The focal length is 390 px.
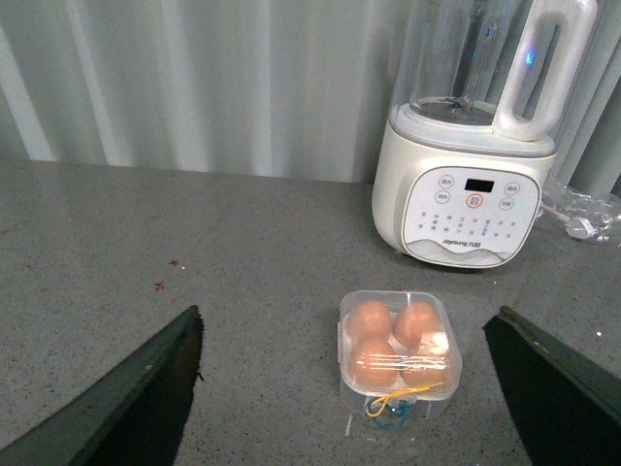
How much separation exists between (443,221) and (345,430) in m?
0.261

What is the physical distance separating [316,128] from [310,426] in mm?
496

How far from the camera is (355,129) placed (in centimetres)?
66.6

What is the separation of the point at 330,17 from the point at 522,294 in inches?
18.87

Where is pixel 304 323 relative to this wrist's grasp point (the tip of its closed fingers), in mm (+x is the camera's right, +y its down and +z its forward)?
(-15, 70, 316)

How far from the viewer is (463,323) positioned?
1.419ft

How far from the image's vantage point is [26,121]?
0.714 meters

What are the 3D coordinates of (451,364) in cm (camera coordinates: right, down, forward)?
(11.4, 10.1, 31.1)

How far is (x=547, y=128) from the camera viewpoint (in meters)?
0.424

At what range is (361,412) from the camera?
32.7 cm

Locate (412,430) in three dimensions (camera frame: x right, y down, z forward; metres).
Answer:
(0.085, 0.158, 0.318)

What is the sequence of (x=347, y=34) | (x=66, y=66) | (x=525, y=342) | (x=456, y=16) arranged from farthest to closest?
(x=66, y=66) → (x=347, y=34) → (x=456, y=16) → (x=525, y=342)

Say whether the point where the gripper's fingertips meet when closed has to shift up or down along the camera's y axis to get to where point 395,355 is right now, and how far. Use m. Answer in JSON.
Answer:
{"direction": "down", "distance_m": 0.075}

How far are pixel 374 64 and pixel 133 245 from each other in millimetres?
455

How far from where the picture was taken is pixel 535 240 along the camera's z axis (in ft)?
1.960

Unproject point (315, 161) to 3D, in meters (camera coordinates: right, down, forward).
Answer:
(0.011, -0.140, 0.703)

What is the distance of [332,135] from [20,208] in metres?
0.519

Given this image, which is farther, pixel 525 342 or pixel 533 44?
pixel 533 44

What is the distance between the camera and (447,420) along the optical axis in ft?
1.073

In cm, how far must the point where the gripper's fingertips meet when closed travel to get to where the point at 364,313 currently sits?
26.1

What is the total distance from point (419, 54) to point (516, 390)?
18.78 inches

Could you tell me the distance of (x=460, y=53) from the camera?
0.494 meters

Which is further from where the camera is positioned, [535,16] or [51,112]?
[51,112]

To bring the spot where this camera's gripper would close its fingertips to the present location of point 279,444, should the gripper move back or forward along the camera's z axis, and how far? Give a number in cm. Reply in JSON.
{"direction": "forward", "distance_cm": 20.2}

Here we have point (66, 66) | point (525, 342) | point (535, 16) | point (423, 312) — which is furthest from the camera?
point (66, 66)

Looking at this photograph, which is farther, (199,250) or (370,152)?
(370,152)

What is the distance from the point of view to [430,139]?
0.435 metres
